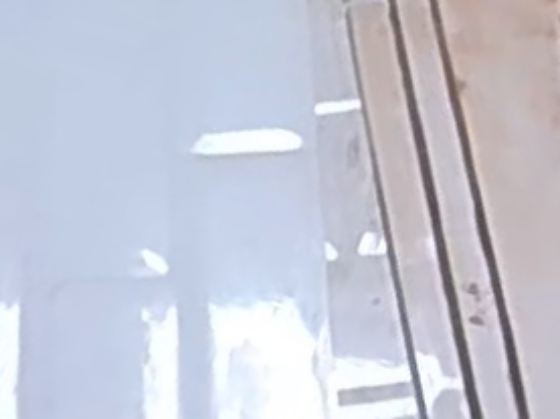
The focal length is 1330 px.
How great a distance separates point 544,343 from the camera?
0.571 m

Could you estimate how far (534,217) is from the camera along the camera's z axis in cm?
58.7

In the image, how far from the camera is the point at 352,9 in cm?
60.4

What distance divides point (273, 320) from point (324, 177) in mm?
67

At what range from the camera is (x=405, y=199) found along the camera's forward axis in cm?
57.2

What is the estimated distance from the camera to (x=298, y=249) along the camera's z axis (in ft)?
1.822

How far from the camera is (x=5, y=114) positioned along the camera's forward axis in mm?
568

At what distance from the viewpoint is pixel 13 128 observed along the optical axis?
0.567 m

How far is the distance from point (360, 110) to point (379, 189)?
36 millimetres

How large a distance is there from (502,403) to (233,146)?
0.496 feet

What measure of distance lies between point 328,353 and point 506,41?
0.555 ft

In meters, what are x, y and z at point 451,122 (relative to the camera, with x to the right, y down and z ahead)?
(0.074, -0.038, 0.583)

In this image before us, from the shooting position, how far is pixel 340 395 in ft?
1.765

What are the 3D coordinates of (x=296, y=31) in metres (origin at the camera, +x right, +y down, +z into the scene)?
(0.007, -0.078, 0.582)

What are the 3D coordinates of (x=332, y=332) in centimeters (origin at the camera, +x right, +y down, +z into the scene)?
(2.1, 5.0, 54.6)

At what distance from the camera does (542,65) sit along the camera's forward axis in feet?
1.996
